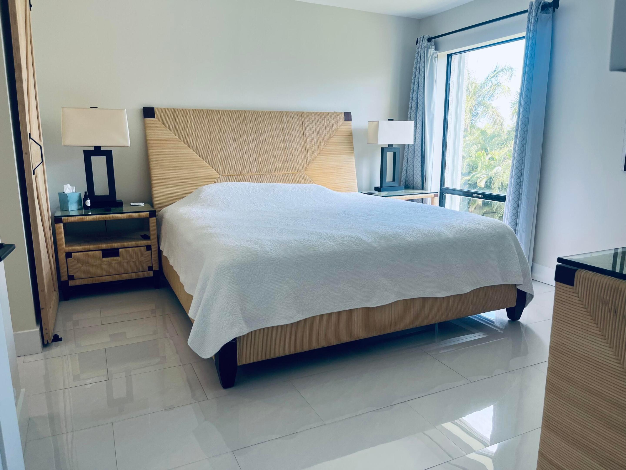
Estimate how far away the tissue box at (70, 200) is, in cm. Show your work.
Opposite edges: (59, 201), (82, 201)
Real span ≈ 18.2 cm
Span in the image = 82 - 59 = 23 px
Focal length ≈ 470 px
Depth = focal length * real span / span in the image = 470 * 18.2 / 23 = 371.9 cm
